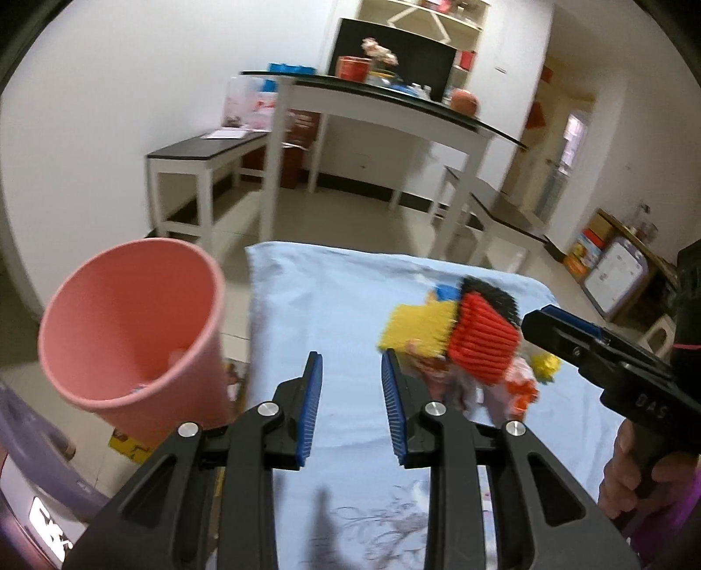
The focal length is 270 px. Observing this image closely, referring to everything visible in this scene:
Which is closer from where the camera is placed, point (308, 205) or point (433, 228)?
point (308, 205)

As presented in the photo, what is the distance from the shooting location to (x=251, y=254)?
338mm

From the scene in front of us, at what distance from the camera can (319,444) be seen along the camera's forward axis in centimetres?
18.0

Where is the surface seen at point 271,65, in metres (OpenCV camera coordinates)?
(-0.532, -1.476, 1.265)

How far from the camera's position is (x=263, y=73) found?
0.451m

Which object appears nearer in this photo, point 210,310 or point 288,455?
point 288,455

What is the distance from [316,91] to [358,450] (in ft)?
2.584

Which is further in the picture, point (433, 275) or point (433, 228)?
point (433, 228)

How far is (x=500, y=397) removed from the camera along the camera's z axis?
0.225 m

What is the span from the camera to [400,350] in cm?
25.0

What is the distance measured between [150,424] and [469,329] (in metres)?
0.283

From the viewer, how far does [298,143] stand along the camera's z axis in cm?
158.8

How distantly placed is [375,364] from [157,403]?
200 mm

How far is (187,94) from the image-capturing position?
799 mm

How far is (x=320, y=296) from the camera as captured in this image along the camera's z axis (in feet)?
1.002

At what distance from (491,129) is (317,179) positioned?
151.8 cm

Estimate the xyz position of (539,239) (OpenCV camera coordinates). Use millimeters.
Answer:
(792, -211, 924)

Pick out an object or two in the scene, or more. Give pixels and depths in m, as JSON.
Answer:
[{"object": "pink bin", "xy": [131, 324], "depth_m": 0.282}]
